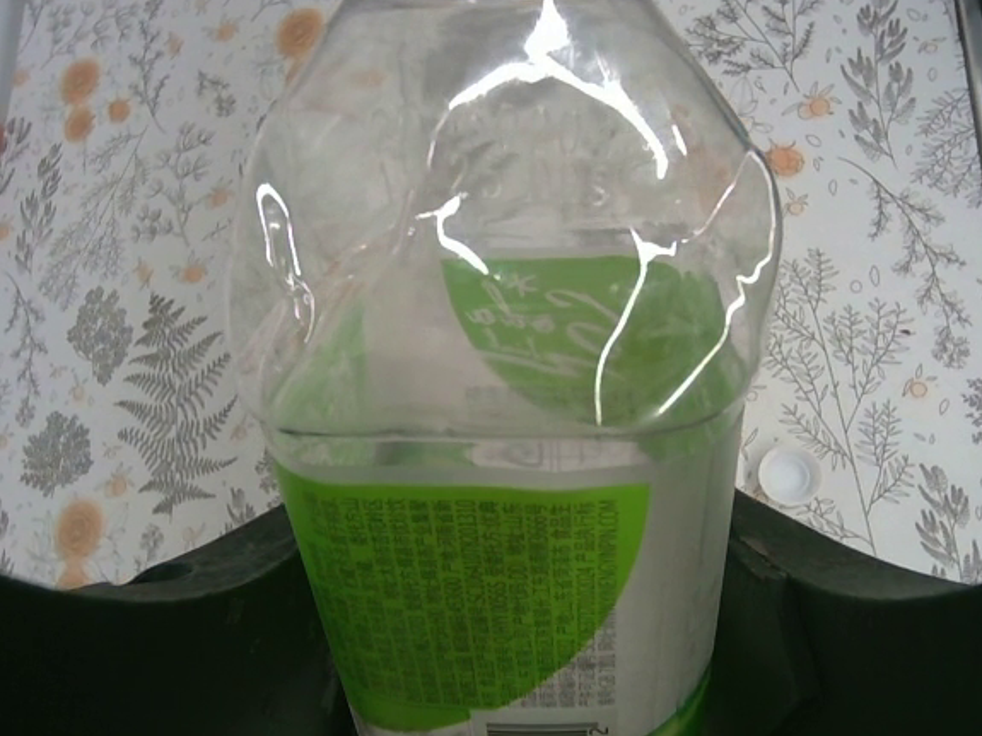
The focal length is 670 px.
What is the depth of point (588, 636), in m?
0.070
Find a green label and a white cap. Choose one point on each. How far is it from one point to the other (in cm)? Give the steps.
Green label: at (458, 595), depth ≈ 6.8 cm
White cap: at (789, 473), depth ≈ 35.2 cm
Difference across the image ≈ 15.0 cm
Depth difference = 35.2 - 6.8 = 28.4 cm
Total distance = sqrt(difference across the image^2 + depth difference^2) = sqrt(15.0^2 + 28.4^2) = 32.1 cm
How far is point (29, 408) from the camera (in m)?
0.488
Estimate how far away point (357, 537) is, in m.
0.067
